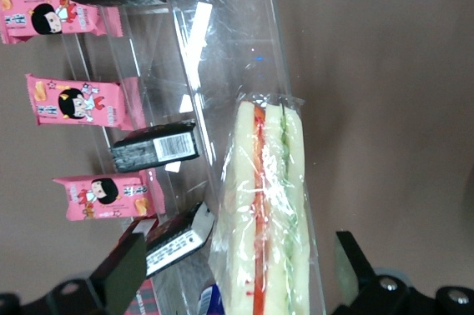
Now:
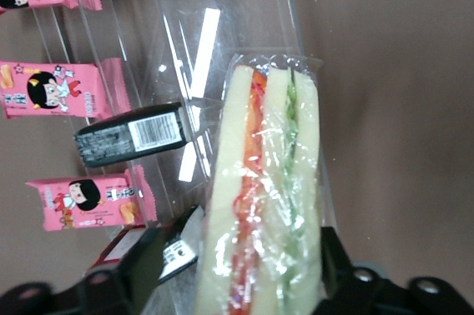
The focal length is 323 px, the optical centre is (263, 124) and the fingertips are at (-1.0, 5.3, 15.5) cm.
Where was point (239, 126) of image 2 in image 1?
[248, 150]
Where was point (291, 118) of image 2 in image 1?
[284, 143]
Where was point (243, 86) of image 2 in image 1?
[248, 118]
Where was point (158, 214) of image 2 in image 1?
[166, 208]
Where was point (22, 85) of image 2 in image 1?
[54, 99]
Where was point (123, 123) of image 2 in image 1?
[149, 139]
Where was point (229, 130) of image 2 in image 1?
[241, 154]
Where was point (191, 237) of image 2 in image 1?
[199, 228]
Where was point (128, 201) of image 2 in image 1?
[142, 197]
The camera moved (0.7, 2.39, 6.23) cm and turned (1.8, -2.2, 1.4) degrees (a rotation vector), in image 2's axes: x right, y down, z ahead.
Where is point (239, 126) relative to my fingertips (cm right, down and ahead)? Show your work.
Match in image 1: (248, 150)
Lens distortion: small
With the camera's turn undone = (248, 150) rotated by (-1.8, 2.2, -1.4) degrees = (261, 160)
Shift in y = 160 - 126 = 34 px
Pixels from centre = 160 - 124 = 36 px
Depth = (focal length × move down - pixels from centre × move ahead) / shift = (323 × 2.39 - 36 × 6.23) / 34 = (771.97 - 224.28) / 34 = 547.69 / 34 = 16.1 cm
Right of the camera = (x - centre x) × depth / focal length = (239 - 263) × 16.1 / 323 = -1.2 cm
Down from the camera = (y - centre y) × depth / focal length = (126 - 124) × 16.1 / 323 = 0.1 cm
Offset = (right, down, depth) - fingertips = (-1.2, 0.1, 16.1) - (-1.0, 5.3, 15.5) = (-0.2, -5.2, 0.6) cm
Would the fingertips close on that exact spot? no
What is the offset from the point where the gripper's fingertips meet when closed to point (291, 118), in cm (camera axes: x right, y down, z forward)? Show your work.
Match in image 1: (284, 143)
Lens distortion: small
With the camera's turn undone = (284, 143) rotated by (-1.8, 2.2, -1.4) degrees = (297, 153)
Shift in y = 153 - 118 = 35 px
Pixels from centre = 153 - 124 = 29 px
Depth = (focal length × move down - pixels from centre × move ahead) / shift = (323 × 2.39 - 29 × 6.23) / 35 = (771.97 - 180.67) / 35 = 591.3 / 35 = 16.9 cm
Right of the camera = (x - centre x) × depth / focal length = (291 - 263) × 16.9 / 323 = 1.5 cm
Down from the camera = (y - centre y) × depth / focal length = (118 - 124) × 16.9 / 323 = -0.3 cm
Offset = (right, down, depth) - fingertips = (1.5, -0.3, 16.9) - (-1.0, 5.3, 15.5) = (2.5, -5.6, 1.4) cm
Would the fingertips close on that exact spot? no
